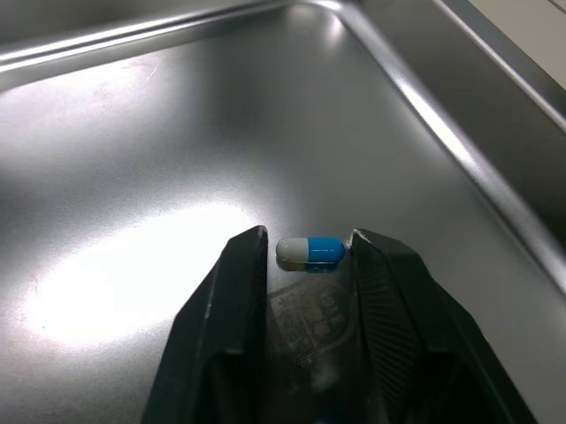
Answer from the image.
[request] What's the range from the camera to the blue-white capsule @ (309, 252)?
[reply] Its depth is about 100 millimeters.
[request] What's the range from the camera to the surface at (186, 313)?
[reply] Its depth is about 65 millimeters.
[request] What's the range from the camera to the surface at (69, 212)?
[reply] Its depth is about 102 millimeters.
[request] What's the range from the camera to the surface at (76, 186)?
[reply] Its depth is about 106 millimeters.
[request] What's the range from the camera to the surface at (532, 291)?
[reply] Its depth is about 102 millimeters.
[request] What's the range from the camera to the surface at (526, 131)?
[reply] Its depth is about 111 millimeters.
